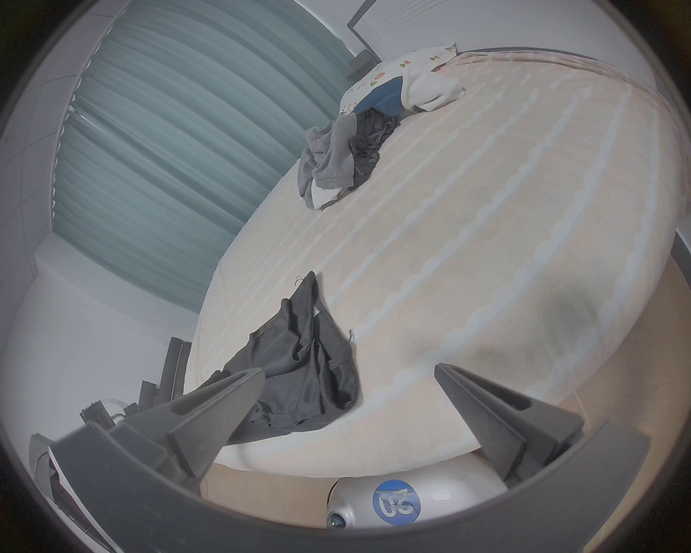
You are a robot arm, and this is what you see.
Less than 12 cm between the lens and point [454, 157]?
No
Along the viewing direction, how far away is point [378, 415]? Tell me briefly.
Looks like 15.5 cm.
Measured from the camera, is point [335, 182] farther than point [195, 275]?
No
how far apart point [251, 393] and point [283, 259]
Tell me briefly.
41.1 cm
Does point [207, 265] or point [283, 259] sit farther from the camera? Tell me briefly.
Point [207, 265] is further away.
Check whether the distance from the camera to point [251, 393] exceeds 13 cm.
No
